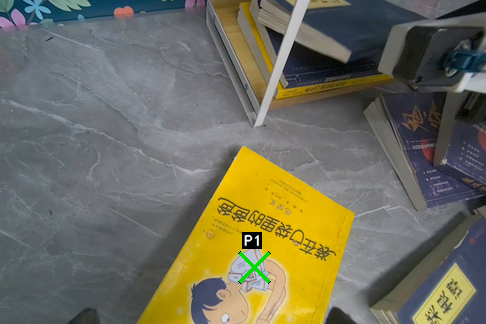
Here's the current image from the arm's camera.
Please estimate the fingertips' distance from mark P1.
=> About 13.4 cm from mark P1.
